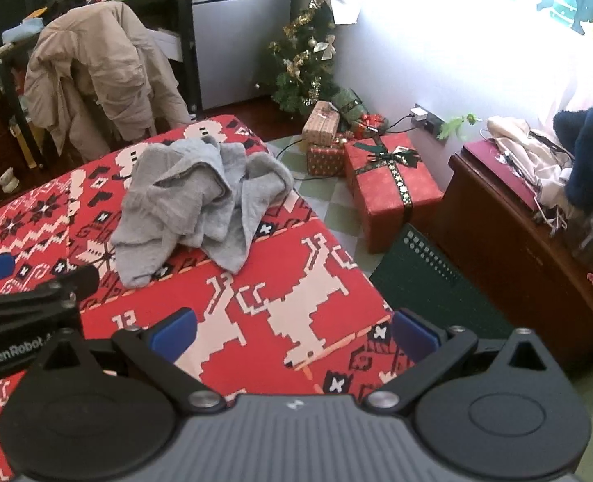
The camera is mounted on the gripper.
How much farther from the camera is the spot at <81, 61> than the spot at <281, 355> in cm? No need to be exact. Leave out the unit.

37

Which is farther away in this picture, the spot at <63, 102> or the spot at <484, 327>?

spot at <63, 102>

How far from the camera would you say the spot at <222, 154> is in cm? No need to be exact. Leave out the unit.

38

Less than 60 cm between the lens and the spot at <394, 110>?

No.

